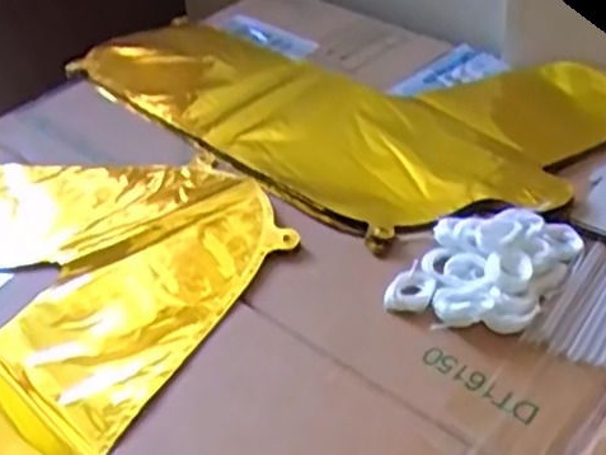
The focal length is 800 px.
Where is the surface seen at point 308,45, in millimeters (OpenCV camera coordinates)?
(4, -158, 694)

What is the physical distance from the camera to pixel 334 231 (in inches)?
19.58

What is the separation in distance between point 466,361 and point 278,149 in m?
0.230

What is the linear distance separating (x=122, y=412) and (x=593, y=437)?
0.754 ft

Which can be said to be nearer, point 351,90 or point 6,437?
point 6,437

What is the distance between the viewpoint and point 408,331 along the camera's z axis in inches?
16.96

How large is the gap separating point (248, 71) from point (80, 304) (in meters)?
0.285

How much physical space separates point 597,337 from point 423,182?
6.42 inches

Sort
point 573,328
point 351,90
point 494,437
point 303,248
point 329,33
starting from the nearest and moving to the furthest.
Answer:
point 494,437 → point 573,328 → point 303,248 → point 351,90 → point 329,33

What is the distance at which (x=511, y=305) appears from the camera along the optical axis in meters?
0.428

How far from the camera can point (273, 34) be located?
2.346 feet

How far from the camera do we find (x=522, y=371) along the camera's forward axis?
407mm

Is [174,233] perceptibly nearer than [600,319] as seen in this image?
No

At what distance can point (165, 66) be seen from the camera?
720mm

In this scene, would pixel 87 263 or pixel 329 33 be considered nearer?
pixel 87 263

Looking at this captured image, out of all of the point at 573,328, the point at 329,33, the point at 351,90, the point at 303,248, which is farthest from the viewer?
the point at 329,33

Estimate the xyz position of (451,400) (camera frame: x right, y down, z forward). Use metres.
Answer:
(0.074, 0.086, 0.397)

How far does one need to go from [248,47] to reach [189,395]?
15.27 inches

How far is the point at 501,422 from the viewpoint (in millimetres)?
386

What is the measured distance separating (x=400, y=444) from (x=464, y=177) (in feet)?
0.698

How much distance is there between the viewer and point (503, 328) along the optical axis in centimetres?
42.5

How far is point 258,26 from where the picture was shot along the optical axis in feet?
2.417

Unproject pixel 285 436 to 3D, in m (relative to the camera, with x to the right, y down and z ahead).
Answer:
(-0.008, 0.100, 0.384)
